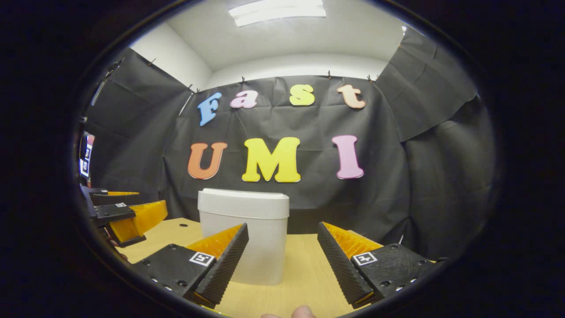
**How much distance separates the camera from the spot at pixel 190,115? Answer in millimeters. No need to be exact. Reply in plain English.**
I'd estimate 1026 mm.

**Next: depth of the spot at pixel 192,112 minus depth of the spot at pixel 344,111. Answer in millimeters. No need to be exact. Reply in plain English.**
Estimated 212 mm.

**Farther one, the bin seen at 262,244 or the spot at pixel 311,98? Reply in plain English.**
That would be the spot at pixel 311,98.

